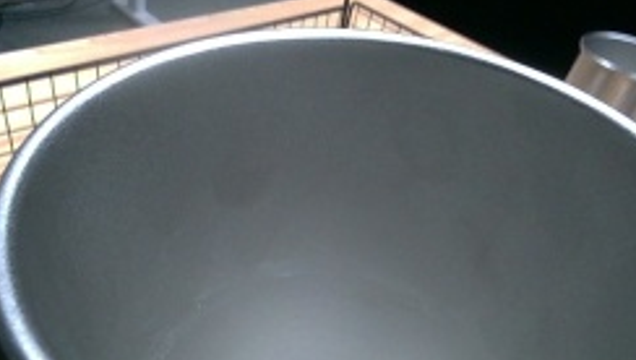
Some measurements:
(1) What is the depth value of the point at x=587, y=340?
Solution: 3.2 in.
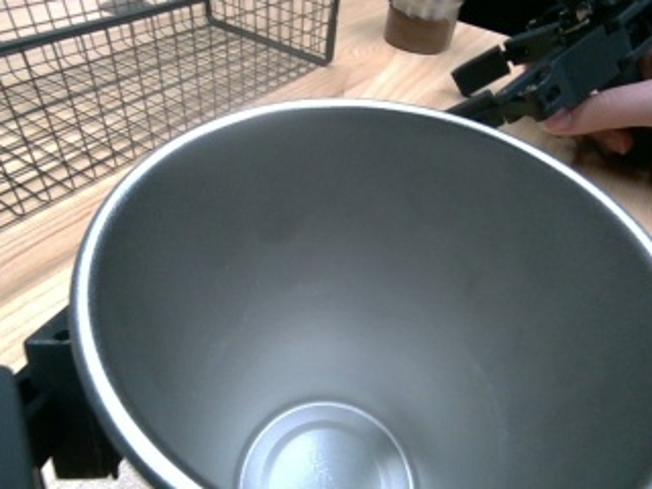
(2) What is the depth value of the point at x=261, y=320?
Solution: 4.3 in.
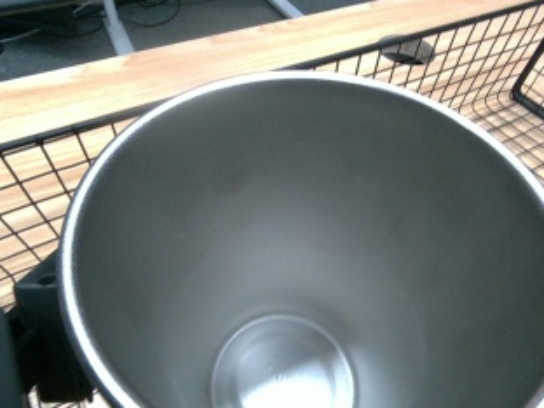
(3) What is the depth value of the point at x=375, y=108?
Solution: 3.4 in.
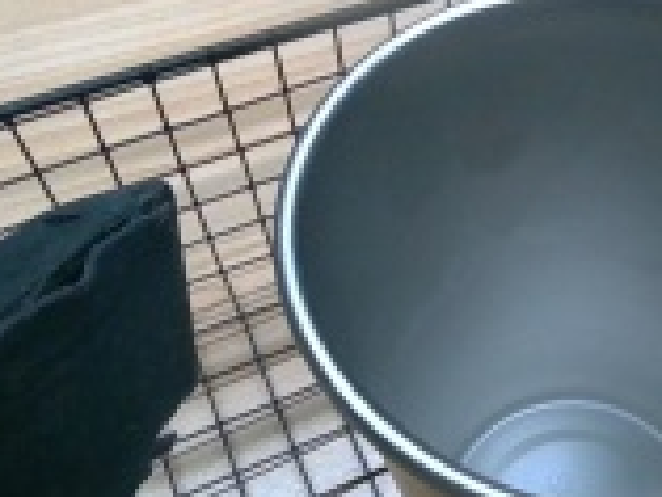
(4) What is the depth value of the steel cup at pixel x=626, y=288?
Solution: 7.0 in.
